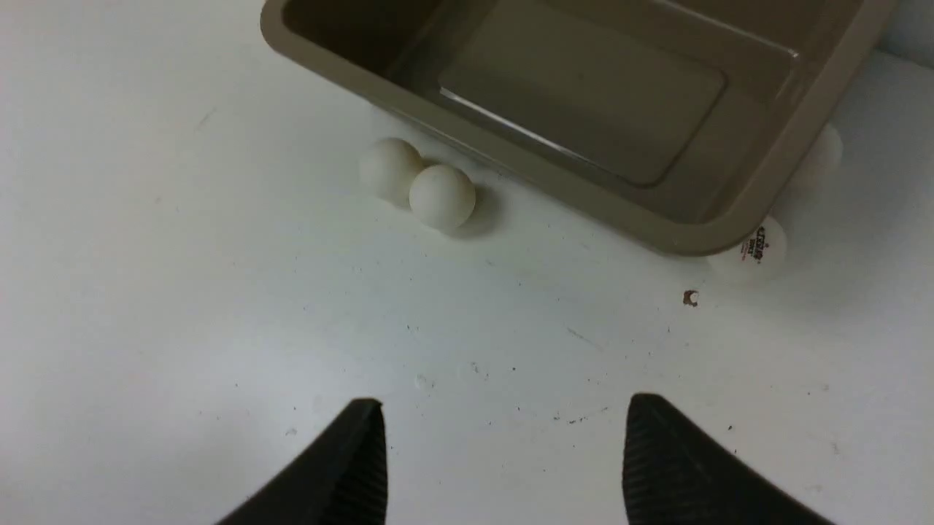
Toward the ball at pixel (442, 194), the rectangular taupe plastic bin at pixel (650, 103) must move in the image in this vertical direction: down.
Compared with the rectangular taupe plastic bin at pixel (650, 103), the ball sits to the left in the photo.
